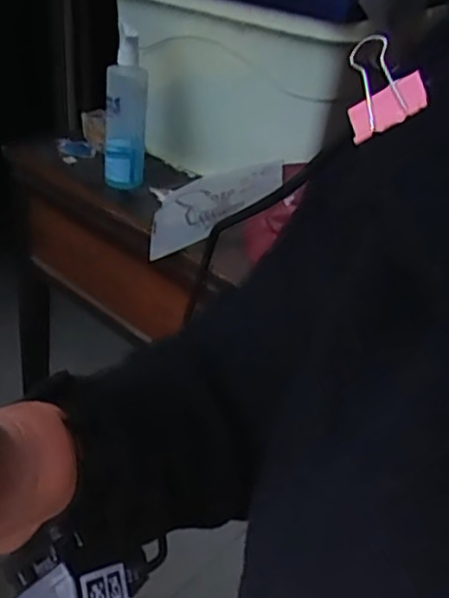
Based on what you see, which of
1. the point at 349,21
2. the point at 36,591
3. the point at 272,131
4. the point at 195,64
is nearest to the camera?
the point at 36,591

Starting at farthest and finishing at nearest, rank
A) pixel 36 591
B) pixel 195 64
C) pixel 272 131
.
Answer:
pixel 195 64, pixel 272 131, pixel 36 591

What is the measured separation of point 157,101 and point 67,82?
1611 mm

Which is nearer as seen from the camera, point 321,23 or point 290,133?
point 321,23

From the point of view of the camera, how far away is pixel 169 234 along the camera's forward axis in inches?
36.91

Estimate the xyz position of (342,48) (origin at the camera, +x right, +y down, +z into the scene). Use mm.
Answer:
(165, -350, 943)

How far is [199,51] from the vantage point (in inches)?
42.56

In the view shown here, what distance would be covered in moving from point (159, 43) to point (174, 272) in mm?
404

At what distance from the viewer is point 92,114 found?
1218mm

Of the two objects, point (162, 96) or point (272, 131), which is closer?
point (272, 131)

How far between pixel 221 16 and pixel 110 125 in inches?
9.09

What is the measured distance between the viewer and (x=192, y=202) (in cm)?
99.2

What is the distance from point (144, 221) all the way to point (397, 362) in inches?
28.76

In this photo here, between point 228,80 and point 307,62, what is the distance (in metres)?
0.11

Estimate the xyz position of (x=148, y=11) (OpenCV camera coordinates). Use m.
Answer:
(-0.125, -0.472, 1.092)

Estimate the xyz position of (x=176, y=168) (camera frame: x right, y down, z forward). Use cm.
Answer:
(-8.8, -23.6, 119.6)

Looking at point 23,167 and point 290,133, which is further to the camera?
point 23,167

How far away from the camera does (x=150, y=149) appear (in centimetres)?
117.7

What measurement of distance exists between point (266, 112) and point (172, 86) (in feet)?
0.73

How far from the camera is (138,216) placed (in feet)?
3.38

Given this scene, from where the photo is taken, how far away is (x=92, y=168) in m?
1.17

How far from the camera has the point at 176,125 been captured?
1139 millimetres

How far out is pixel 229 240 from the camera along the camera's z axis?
0.92 metres
